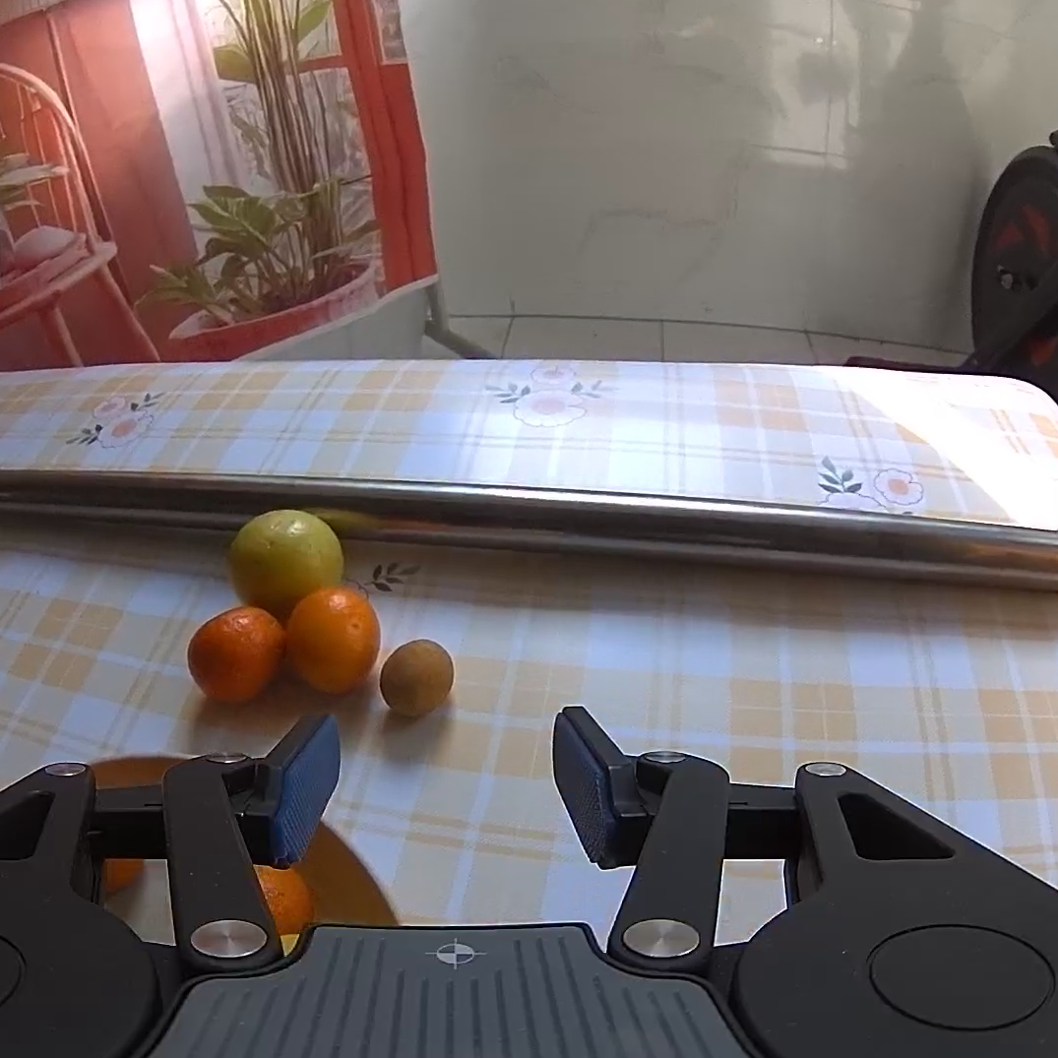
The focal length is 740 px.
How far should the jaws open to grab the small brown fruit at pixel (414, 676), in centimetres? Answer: 2.8 cm
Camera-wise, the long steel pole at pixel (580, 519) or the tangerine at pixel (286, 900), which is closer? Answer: the tangerine
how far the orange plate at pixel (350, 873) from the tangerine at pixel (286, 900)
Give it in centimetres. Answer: 2.1 cm
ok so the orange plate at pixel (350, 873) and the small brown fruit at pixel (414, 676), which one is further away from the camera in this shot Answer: the small brown fruit
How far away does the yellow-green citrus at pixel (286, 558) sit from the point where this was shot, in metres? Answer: 0.280 m
